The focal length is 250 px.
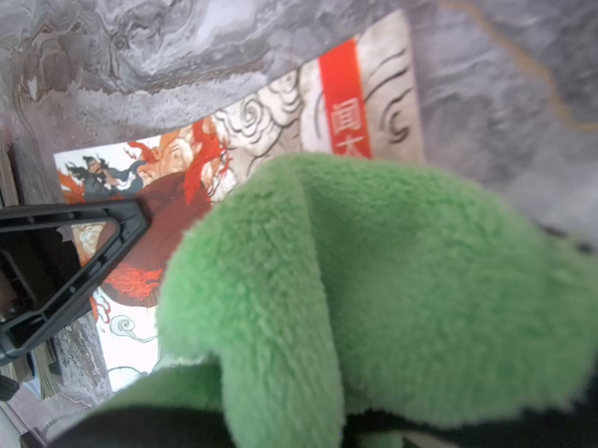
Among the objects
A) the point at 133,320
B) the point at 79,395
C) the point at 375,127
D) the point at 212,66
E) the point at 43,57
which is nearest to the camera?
the point at 375,127

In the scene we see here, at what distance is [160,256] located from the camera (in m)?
0.136

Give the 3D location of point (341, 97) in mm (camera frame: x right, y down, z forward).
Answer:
(14, -41, 87)

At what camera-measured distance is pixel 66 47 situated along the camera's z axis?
6.54 inches

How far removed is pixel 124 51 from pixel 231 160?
0.330ft

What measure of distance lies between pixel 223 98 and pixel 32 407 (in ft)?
1.562

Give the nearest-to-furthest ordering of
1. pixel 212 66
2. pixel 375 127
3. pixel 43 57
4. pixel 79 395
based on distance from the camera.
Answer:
pixel 375 127 → pixel 212 66 → pixel 43 57 → pixel 79 395

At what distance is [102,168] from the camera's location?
0.157 m

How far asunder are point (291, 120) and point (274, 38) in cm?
3.0

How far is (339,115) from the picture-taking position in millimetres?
88

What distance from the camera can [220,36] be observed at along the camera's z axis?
107 millimetres

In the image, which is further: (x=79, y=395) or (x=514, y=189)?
(x=79, y=395)

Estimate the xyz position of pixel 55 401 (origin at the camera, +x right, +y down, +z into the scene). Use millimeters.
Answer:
(-275, 188, 266)

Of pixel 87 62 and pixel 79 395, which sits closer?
pixel 87 62

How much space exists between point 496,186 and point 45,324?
0.654ft

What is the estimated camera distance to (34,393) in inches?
11.89

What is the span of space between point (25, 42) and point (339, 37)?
0.286 m

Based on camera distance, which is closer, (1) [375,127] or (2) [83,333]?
(1) [375,127]

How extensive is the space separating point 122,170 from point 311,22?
0.133m

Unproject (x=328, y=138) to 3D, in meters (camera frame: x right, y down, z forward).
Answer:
(0.010, -0.029, 0.091)

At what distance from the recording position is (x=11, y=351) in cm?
11.4

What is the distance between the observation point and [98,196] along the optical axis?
15.8cm

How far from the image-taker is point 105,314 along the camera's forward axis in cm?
17.2
